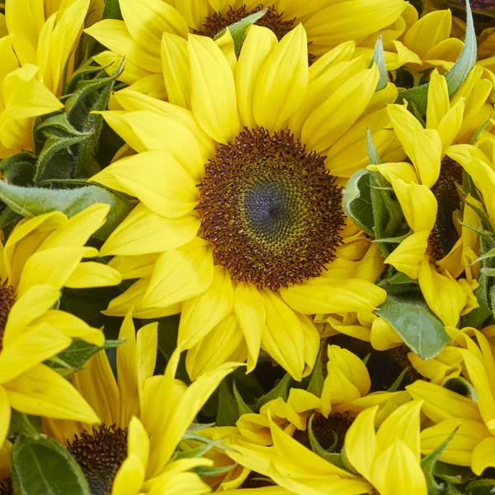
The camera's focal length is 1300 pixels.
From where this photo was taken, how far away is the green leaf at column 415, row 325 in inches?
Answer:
Roughly 18.6 in.
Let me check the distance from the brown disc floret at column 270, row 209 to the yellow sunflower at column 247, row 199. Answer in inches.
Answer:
0.4 in
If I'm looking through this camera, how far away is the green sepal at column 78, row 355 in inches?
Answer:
I'd say 17.5 in.
